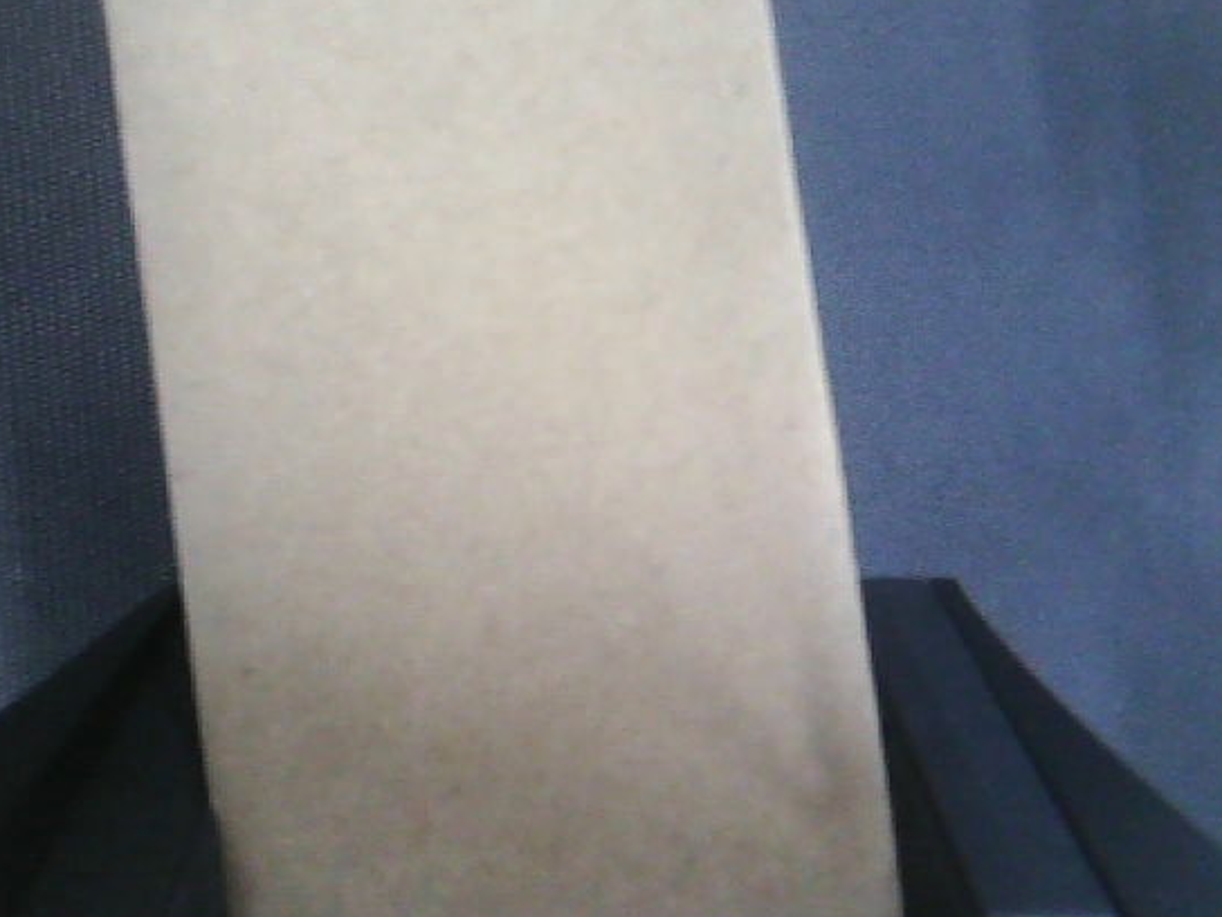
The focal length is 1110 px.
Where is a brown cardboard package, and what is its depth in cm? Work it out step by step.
Location: (520, 589)
Edges: (166, 429), (816, 341)
Size in pixels = sqrt((816 - 166)^2 + (429 - 341)^2) = 656 px
Real size: about 4.8 cm
Depth = focal length * real size / size in pixels = 1110 * 4.8 / 656 = 8.1 cm
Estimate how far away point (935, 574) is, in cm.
34.7
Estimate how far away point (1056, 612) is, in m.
0.362
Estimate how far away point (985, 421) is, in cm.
32.9
